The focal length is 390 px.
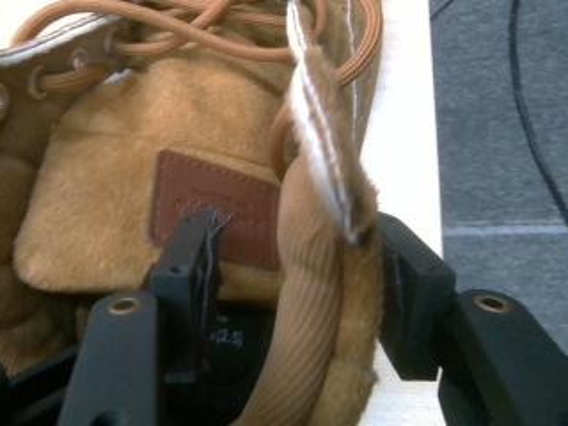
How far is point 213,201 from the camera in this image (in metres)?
0.12

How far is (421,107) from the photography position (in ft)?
0.66

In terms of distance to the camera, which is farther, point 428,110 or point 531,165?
point 531,165

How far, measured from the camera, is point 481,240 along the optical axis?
34.80 inches

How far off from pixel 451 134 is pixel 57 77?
3.026ft

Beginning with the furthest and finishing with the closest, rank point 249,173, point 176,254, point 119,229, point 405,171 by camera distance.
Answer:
point 405,171
point 249,173
point 119,229
point 176,254

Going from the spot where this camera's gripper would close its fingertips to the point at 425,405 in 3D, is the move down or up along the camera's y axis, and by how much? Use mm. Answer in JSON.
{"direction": "down", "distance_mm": 88}

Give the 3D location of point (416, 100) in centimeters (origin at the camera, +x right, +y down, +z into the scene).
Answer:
(6.6, -5.7, 20.0)

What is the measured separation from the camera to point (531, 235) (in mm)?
876

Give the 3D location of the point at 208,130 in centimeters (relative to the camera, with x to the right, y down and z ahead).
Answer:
(-2.4, -2.6, 11.9)

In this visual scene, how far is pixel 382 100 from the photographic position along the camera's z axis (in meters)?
0.20

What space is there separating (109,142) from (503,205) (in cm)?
94.1

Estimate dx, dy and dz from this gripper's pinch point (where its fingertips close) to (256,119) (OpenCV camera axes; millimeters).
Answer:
(-8, -39, 14)

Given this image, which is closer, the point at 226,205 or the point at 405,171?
the point at 226,205

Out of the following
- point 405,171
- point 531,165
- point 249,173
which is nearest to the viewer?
point 249,173

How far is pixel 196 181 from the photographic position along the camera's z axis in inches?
4.49

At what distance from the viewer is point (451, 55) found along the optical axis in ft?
2.98

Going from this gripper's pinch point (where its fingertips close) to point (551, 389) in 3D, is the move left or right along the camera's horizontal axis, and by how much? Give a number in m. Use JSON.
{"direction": "right", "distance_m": 0.035}

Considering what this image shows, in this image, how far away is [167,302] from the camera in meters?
0.07

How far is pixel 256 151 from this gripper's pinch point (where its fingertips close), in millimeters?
32

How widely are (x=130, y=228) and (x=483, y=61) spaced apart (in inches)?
39.34

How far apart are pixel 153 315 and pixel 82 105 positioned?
7.7cm

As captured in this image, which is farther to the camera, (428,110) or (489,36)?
(489,36)

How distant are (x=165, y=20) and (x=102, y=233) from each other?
0.223 ft

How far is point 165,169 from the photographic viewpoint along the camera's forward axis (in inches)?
4.35

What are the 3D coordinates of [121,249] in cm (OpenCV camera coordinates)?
(-4.3, 1.0, 9.9)
